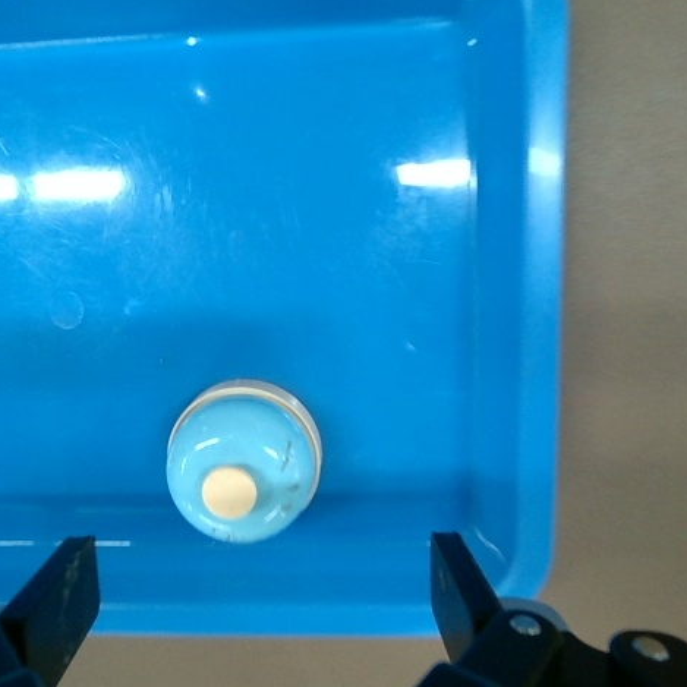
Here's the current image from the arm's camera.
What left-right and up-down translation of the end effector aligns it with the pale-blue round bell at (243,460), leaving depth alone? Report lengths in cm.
Roughly 1.0 centimeters left and 0.8 centimeters up.

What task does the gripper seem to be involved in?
Probably reaching for the round, domed object

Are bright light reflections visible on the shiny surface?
Yes, several

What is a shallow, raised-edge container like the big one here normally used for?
Holding or carrying things

